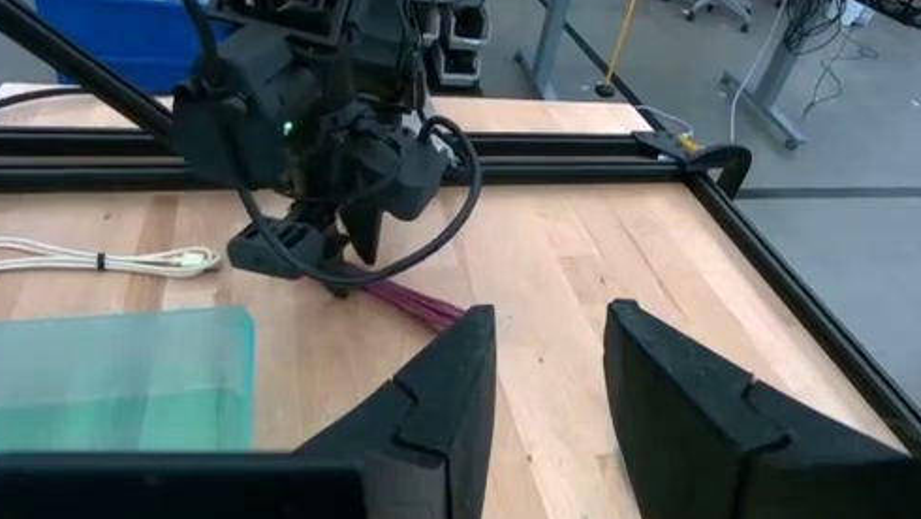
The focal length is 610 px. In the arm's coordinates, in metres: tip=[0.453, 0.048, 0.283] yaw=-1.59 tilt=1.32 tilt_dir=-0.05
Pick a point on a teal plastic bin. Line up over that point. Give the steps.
Teal plastic bin: pixel (119, 380)
Going straight down, the gripper lands: below the picture
Offset right in the picture ≈ -0.217 m
Offset up in the picture ≈ 0.177 m
Picture right, in the arm's axes = (cos(yaw), sin(yaw)) = (cos(-1.59), sin(-1.59)) = (-0.019, -1.000)
Picture up, in the arm's axes = (-sin(yaw), cos(yaw)) = (1.000, -0.019)
Move = offset right × picture right + offset up × picture up = -0.217 × (-0.019, -1.000) + 0.177 × (1.000, -0.019) = (0.181, 0.214) m
Target = tip + move = (0.453, 0.048) + (0.181, 0.214) = (0.634, 0.262) m
Distance to move = √(0.181² + 0.214²) = 0.280 m
Lined up before the move (within 0.02 m)? 0.280 ≥ 0.02, so no
